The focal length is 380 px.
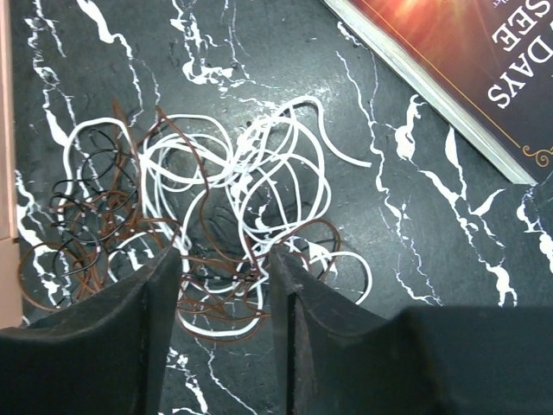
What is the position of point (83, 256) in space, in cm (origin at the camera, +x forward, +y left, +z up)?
(24.8, 13.5, -3.4)

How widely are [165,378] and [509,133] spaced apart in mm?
269

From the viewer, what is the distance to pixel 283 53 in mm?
233

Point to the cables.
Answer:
(206, 182)

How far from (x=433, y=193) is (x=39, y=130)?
261 mm

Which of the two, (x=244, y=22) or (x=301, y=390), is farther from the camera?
(x=244, y=22)

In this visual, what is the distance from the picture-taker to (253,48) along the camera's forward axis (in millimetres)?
232

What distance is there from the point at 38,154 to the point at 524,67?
0.303 metres

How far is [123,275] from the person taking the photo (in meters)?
0.250

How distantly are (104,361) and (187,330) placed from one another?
0.207 meters

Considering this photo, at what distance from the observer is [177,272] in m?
0.134

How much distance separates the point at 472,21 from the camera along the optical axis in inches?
8.62

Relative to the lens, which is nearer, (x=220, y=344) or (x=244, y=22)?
(x=244, y=22)

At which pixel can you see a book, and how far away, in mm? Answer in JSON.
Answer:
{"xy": [505, 78], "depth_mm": 222}

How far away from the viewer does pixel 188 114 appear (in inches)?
9.33

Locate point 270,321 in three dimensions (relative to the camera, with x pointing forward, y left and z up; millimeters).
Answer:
(255, 5, -78)

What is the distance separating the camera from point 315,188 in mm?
244

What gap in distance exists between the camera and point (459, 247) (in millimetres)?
250

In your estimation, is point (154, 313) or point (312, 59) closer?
point (154, 313)
